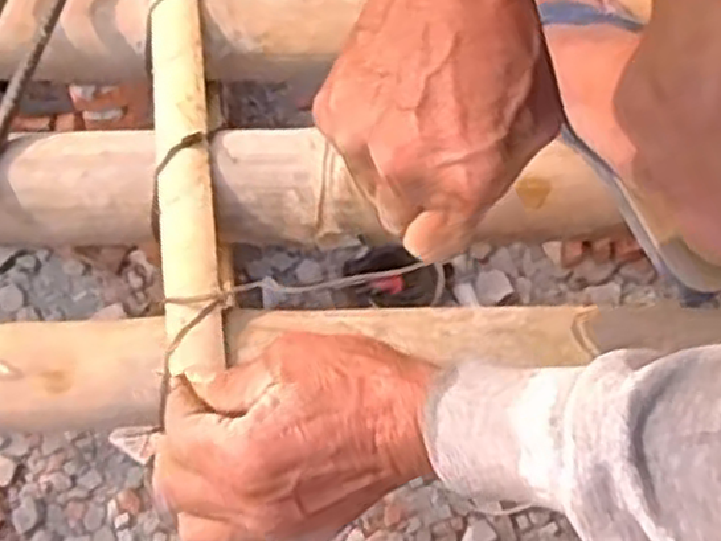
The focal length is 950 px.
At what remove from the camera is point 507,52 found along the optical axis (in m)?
0.365

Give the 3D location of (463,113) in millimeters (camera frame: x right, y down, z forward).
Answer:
(40, -61, 364)

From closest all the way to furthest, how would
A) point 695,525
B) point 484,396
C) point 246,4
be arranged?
1. point 695,525
2. point 484,396
3. point 246,4

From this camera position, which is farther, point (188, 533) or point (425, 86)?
point (188, 533)

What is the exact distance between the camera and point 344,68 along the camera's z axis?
38.6cm

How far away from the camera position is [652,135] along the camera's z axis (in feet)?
1.637

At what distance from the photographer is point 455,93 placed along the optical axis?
0.365 meters

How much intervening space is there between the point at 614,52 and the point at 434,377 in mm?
229

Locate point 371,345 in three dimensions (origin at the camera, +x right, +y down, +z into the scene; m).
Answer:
(0.005, 0.034, 0.439)

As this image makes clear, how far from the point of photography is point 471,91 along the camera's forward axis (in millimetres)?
364

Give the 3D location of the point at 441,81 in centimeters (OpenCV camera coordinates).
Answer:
(3.1, -7.3, 36.6)

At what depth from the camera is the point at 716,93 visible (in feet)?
1.535

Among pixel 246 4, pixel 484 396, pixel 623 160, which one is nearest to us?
pixel 484 396

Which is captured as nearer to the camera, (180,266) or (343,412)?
(343,412)

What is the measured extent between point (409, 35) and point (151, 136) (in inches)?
9.71

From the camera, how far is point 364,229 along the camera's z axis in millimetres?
575

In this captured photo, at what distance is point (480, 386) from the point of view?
1.302 feet

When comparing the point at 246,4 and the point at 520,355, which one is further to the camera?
the point at 246,4

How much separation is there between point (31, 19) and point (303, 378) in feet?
1.117

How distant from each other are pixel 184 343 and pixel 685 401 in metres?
0.266

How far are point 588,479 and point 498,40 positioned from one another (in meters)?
0.168

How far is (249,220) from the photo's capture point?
1.843 ft

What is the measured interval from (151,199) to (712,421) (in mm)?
344
